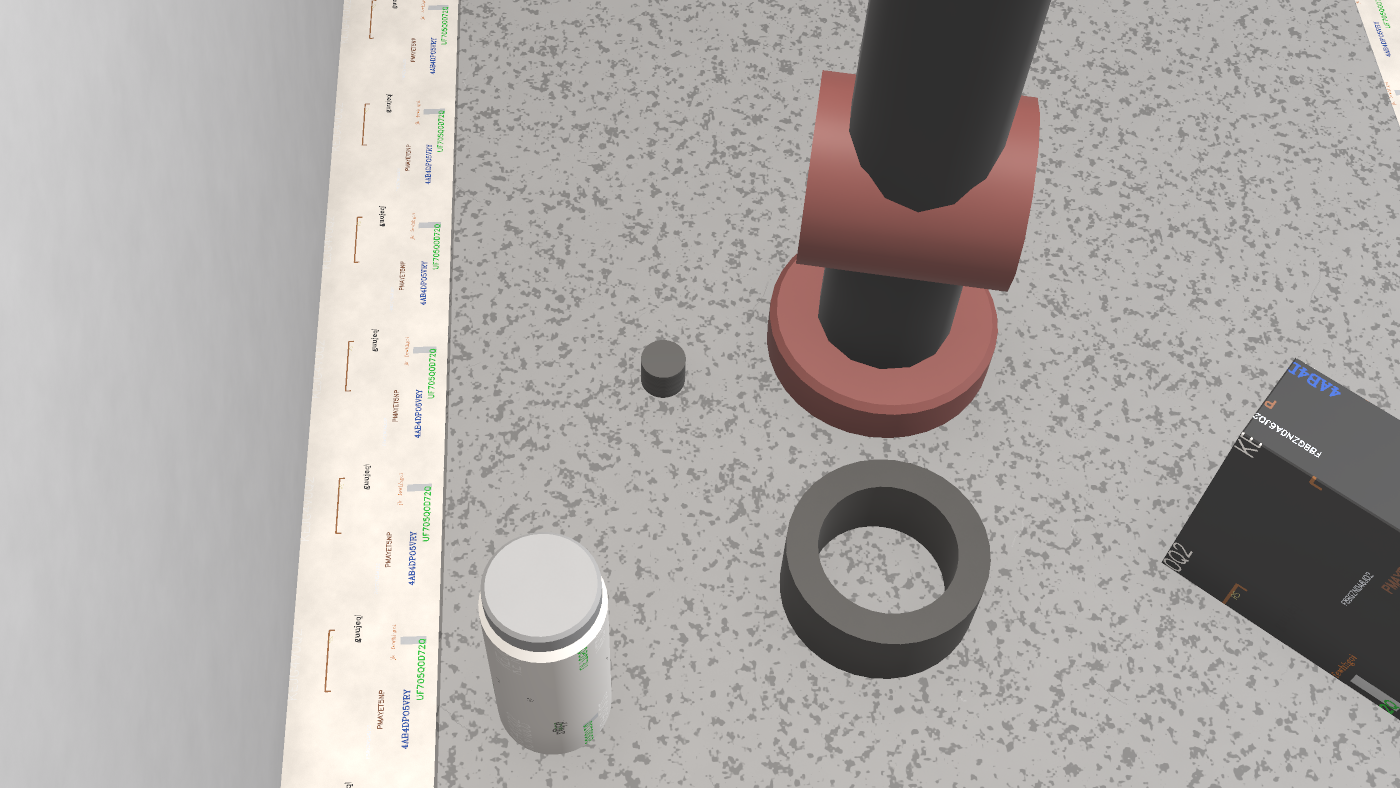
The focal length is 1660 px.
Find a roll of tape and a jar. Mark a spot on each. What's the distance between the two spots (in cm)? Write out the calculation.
Roll of tape: at (907, 513), depth ≈ 93.2 cm
Jar: at (547, 641), depth ≈ 75.0 cm
Offset in the image plane ≈ 19.1 cm
Depth offset = 93.2 - 75.0 = 18.2 cm
Distance = √(offset in the image plane² + depth offset²) = √(19.1² + 18.2²) = 26.4 cm
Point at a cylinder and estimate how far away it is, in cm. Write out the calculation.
Pixel: (663, 368)
Edge pixels: (663, 340), (663, 397)
Size in the image = 397 - 340 = 57 px
True size ≈ 3.4 cm
Depth = focal length × true size / size in the image = 1660 × 3.4 / 57 = 99.0 cm
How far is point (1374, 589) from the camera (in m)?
0.84
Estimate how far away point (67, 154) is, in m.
1.16
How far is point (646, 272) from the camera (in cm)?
104.2
